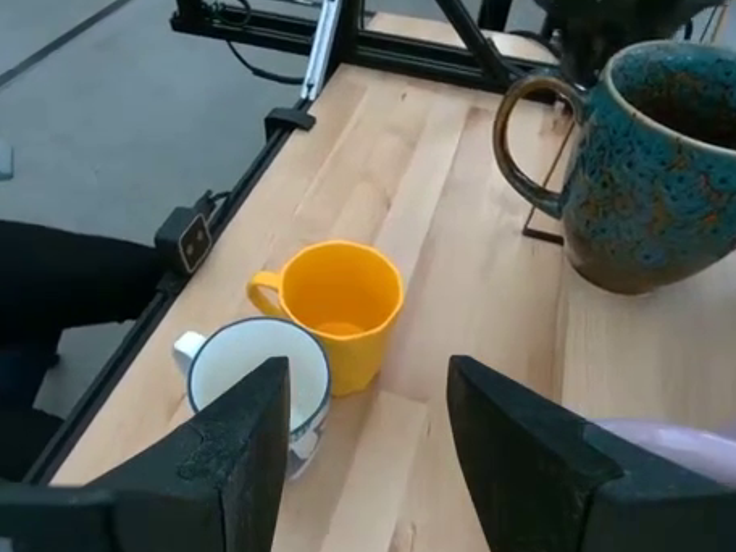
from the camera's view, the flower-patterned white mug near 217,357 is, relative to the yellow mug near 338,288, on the left.
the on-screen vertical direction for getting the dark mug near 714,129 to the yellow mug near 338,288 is down
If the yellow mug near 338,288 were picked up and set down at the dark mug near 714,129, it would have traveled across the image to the right.
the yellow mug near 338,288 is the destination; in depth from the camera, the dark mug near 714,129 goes farther
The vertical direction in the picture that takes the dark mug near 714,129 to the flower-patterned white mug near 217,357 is down.
